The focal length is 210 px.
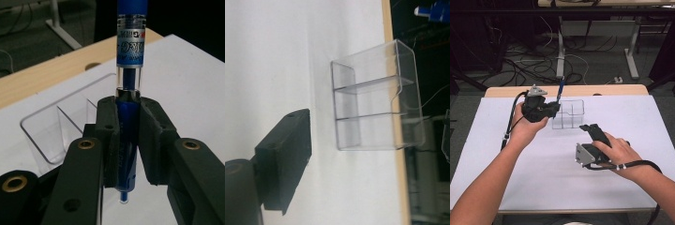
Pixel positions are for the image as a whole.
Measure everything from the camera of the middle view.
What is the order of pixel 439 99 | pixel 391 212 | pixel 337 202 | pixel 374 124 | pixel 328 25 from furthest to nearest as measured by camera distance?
pixel 439 99, pixel 391 212, pixel 328 25, pixel 337 202, pixel 374 124

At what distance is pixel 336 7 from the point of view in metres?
0.329

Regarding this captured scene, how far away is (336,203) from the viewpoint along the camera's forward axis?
275 mm

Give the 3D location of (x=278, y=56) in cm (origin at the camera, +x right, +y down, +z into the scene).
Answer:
(-6.3, -6.0, 23.3)

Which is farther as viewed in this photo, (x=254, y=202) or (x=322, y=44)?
(x=322, y=44)

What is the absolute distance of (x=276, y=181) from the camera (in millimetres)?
67

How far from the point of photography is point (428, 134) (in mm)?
1646

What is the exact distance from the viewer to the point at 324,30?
0.301m

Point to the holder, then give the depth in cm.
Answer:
[373, 100], 25.3 cm

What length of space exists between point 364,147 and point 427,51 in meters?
1.775

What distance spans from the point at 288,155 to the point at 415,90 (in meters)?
0.246

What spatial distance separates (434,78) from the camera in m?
1.685

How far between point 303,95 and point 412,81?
0.145m

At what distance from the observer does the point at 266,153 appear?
0.215 ft

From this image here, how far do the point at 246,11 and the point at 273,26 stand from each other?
30 millimetres

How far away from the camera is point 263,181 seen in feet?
0.220

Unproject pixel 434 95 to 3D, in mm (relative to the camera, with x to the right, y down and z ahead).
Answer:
(791, -135, 1648)
